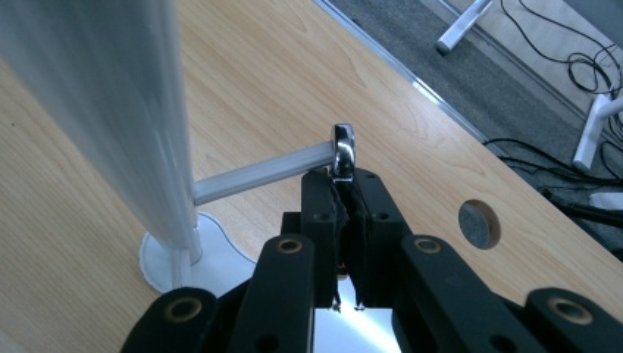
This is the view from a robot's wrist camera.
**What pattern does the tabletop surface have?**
The tabletop has a light brown wood-grain pattern.

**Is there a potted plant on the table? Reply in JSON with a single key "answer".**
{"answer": "no"}

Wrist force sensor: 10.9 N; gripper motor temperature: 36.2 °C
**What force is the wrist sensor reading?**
The wrist force sensor reads 10.9 N.

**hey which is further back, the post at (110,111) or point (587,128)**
Ranking the post at (110,111) and point (587,128) by depth, the farther comes out as point (587,128).

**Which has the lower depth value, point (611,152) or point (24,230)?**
Depth-wise, of point (611,152) and point (24,230), the nearer is point (24,230).

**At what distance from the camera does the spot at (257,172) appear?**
The spot at (257,172) has a depth from the camera of 10.1 cm.

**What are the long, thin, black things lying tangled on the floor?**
Electrical cables

